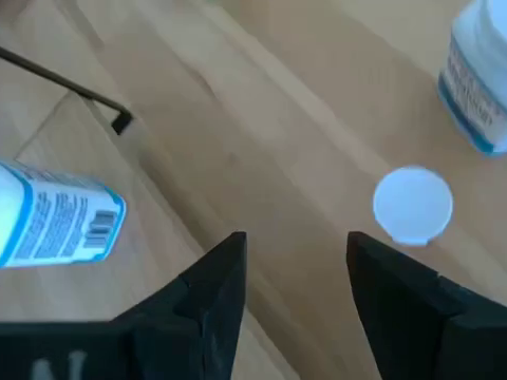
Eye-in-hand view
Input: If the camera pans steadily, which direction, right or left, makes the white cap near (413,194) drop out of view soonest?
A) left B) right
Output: A
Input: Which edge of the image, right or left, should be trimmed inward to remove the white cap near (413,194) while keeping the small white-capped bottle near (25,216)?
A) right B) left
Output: A
